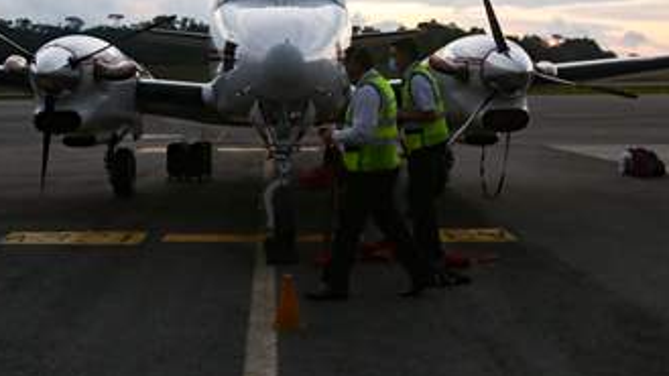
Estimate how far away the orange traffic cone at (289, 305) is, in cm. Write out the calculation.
Endpoints: (288, 274), (288, 330)
Physical size ≈ 38.3 cm
Size in pixels = 330 − 274 = 56 px
Focal length ≈ 850 px
Distance = focal length × physical size ÷ size in pixels = 850 × 38.3 ÷ 56 = 581.3 cm
